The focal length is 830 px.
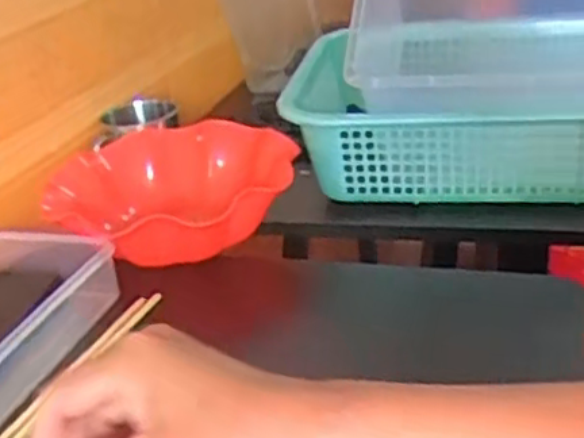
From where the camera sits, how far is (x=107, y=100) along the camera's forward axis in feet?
4.131

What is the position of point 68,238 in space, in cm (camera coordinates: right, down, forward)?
(-18.8, 1.7, 70.1)

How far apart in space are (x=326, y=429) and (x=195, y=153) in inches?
22.14

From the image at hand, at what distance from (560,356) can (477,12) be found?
922mm

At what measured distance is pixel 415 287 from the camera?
69.3 cm

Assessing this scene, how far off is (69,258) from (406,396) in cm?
42.4

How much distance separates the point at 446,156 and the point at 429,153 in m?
0.015

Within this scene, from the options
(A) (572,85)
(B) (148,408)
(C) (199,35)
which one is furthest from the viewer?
(C) (199,35)

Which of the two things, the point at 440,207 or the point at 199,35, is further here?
the point at 199,35

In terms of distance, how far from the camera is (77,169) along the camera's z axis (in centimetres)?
82.5

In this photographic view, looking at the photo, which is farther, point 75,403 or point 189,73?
point 189,73

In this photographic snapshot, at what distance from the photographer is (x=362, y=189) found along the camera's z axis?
777 millimetres

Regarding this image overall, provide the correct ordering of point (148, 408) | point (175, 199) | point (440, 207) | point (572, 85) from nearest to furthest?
1. point (148, 408)
2. point (572, 85)
3. point (440, 207)
4. point (175, 199)

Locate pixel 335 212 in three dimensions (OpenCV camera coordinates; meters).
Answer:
(0.043, -0.006, 0.811)

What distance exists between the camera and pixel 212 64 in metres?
1.173

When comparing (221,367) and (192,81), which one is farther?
(192,81)

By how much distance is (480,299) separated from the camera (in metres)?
0.677

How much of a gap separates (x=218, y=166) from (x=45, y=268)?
0.222 meters

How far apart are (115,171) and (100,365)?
512mm

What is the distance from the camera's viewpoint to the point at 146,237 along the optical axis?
0.691m

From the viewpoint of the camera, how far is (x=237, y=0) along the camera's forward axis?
51.11 inches

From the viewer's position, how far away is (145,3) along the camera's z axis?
1129mm

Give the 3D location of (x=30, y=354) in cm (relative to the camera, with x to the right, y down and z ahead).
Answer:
(-22.5, 11.7, 71.5)
